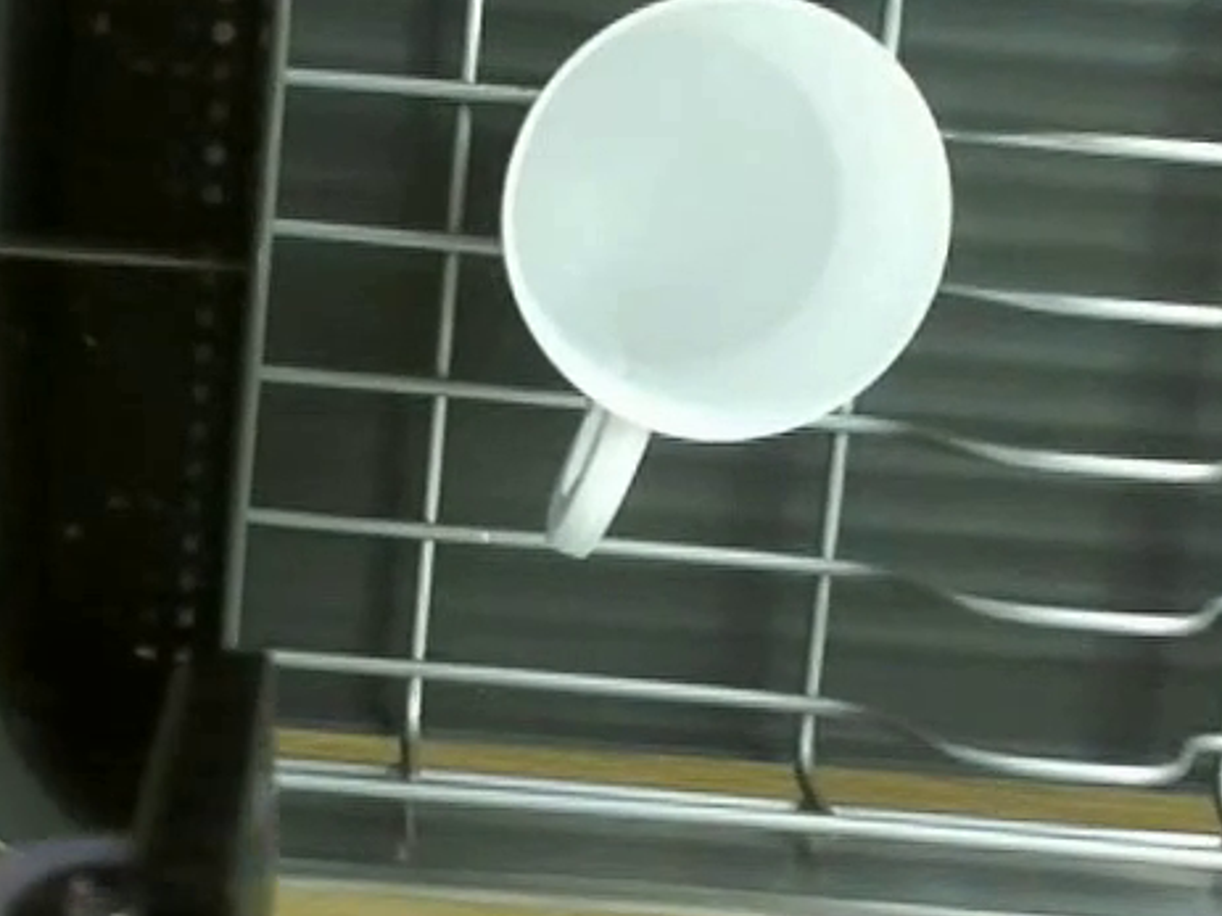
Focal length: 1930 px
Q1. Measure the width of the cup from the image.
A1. roughly 7.4 cm

